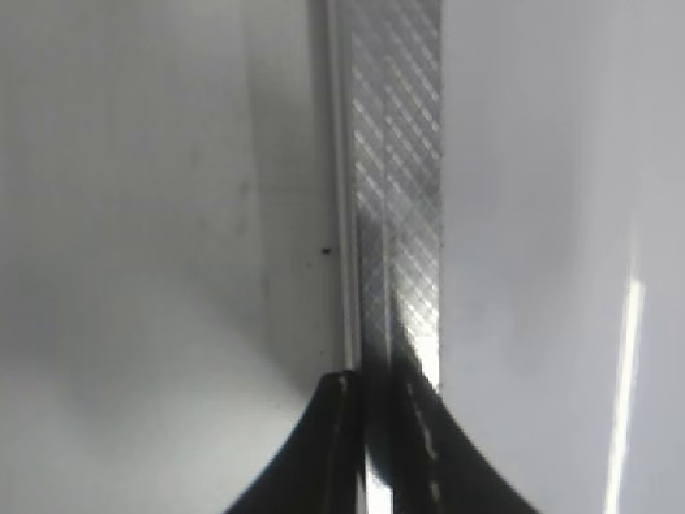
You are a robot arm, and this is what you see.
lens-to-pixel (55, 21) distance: 91 millimeters
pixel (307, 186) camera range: 105 millimeters
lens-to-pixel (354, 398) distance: 106 millimeters
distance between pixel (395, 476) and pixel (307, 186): 48 millimeters
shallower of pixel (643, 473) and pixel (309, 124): Pixel (309, 124)
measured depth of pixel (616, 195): 116 millimeters
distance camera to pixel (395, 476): 101 millimeters
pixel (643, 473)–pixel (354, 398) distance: 75 millimeters
